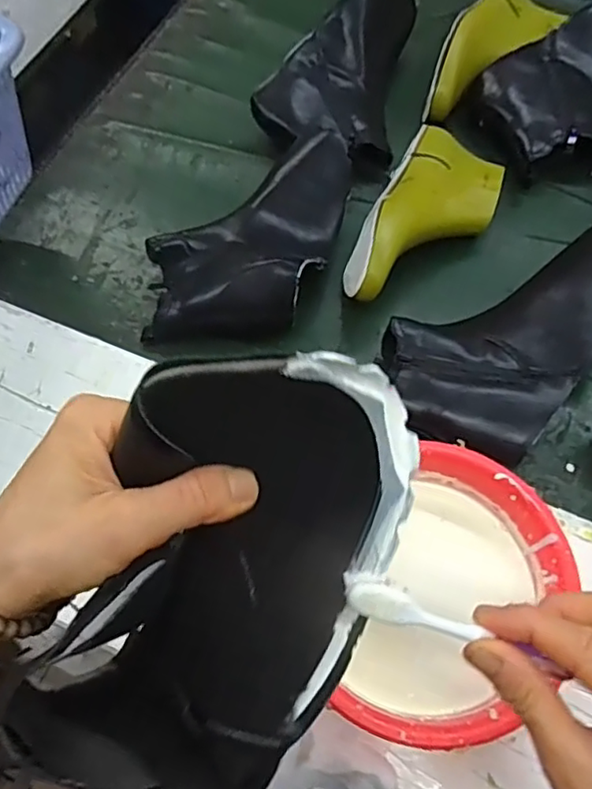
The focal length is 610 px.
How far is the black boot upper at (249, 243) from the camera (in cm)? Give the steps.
Edges: (142, 333), (347, 196)
True span ≈ 25.0 cm
Span in pixels = √((347 − 142)² + (333 − 196)²) = 247 px
Distance = focal length × true span ÷ span in pixels = 610 × 25.0 ÷ 247 = 61.7 cm
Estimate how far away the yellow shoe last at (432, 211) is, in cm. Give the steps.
Edges: (452, 136), (354, 300)
True span ≈ 19.4 cm
Span in pixels = √((452 − 354)² + (300 − 136)²) = 191 px
Distance = focal length × true span ÷ span in pixels = 610 × 19.4 ÷ 191 = 62.0 cm
